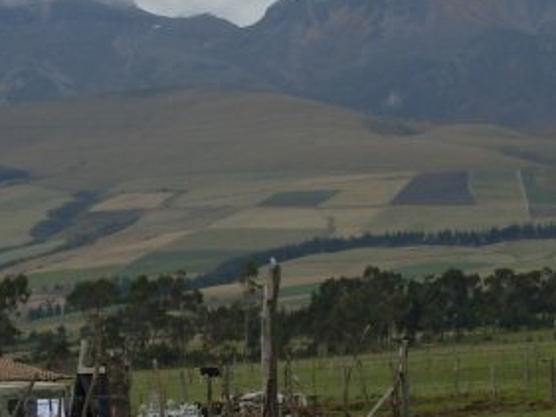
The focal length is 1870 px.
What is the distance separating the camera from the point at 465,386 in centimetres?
7574

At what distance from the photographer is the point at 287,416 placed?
185 feet

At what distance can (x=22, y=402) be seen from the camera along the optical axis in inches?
2114

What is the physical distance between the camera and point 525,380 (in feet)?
231

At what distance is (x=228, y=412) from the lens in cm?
5509

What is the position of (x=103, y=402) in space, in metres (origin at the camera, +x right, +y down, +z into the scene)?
(-5.78, 6.43, 62.13)

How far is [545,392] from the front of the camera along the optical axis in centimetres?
6519

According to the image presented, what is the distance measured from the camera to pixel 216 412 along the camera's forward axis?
61034 mm

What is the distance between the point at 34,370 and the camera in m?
68.9

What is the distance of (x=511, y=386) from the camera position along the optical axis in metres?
71.9
